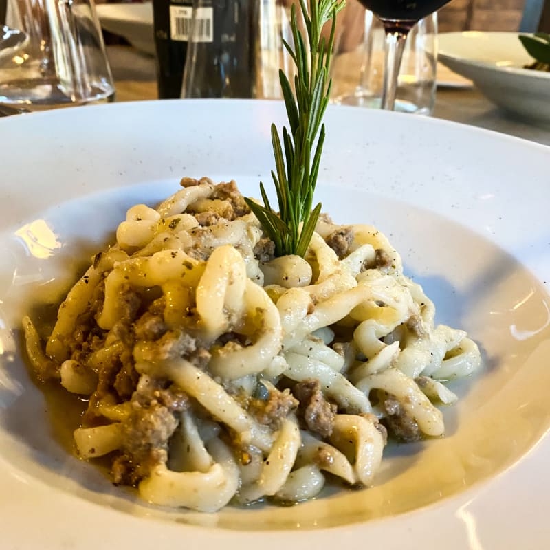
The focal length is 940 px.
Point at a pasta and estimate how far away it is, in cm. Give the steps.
Position in the image: (247, 357)
Opposite edges: (27, 339), (477, 367)
Span in the image = √((477 − 27)² + (367 − 339)²) = 451 px
Physical span ≈ 15.8 cm
Distance = focal length × physical span ÷ span in the image = 940 × 15.8 ÷ 451 = 32.9 cm
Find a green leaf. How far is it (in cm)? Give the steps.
Position in the image: (289, 102)
Opposite edges: (281, 69), (295, 131)
Span in the image = √((295 − 281)² + (131 − 69)²) = 64 px
Physical span ≈ 2.3 cm
Distance = focal length × physical span ÷ span in the image = 940 × 2.3 ÷ 64 = 33.8 cm
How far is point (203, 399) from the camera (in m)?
0.306
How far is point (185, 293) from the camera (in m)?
0.313
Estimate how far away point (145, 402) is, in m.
0.302
